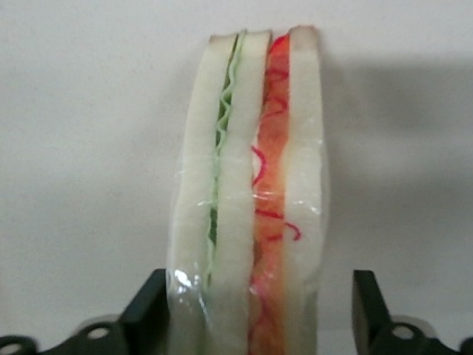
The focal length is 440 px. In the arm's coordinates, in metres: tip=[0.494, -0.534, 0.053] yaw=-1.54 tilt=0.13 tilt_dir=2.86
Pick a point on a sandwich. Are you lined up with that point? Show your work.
Sandwich: at (252, 231)
Going straight down, the gripper lands at: (266, 286)
Offset right in the picture ≈ -0.001 m
Offset up in the picture ≈ 0.032 m
Picture right, in the arm's axes = (cos(yaw), sin(yaw)) = (cos(-1.54), sin(-1.54)) = (0.031, -1.000)
Picture up, in the arm's axes = (-sin(yaw), cos(yaw)) = (1.000, 0.031)
Move = offset right × picture right + offset up × picture up = -0.001 × (0.031, -1.000) + 0.032 × (1.000, 0.031) = (0.032, 0.002) m
Target = tip + move = (0.494, -0.534) + (0.032, 0.002) = (0.526, -0.532) m
Distance to move = √(0.032² + 0.002²) = 0.032 m
Lined up (within 0.02 m)? 0.032 ≥ 0.02, so no
